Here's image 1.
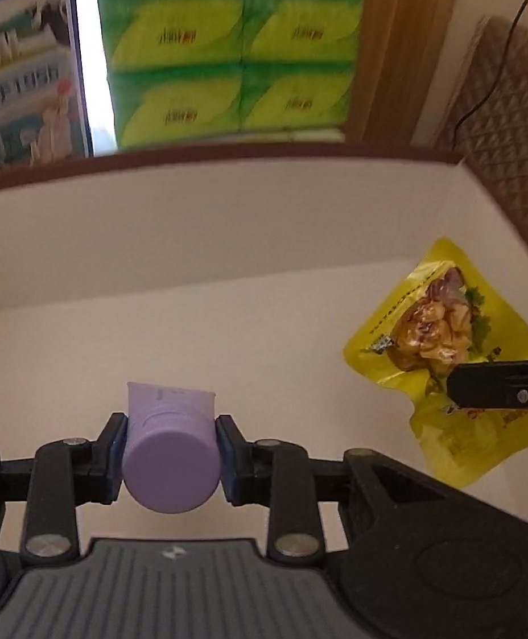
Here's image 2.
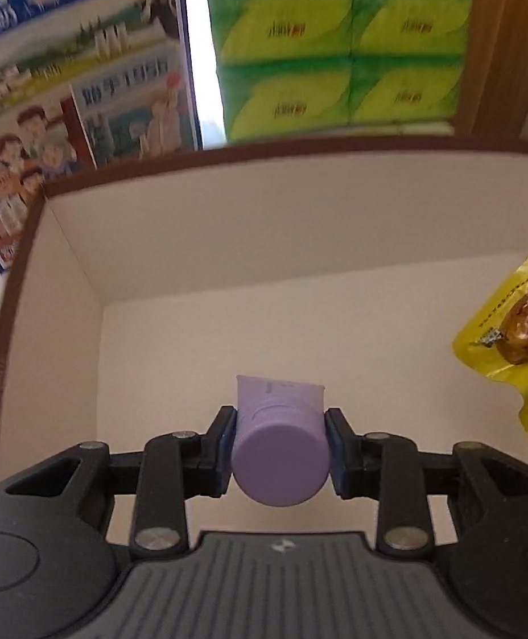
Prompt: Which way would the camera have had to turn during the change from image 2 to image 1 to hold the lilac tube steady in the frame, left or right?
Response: left

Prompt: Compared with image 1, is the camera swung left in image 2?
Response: yes

